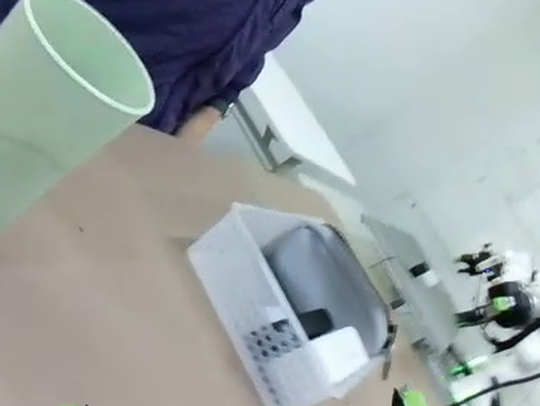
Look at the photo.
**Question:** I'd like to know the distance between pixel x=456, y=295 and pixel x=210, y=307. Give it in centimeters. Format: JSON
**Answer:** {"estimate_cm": 297.4}

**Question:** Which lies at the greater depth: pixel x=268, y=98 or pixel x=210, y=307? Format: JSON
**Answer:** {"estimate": "pixel x=268, y=98"}

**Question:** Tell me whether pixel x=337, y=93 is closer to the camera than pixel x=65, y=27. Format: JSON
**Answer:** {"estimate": false}

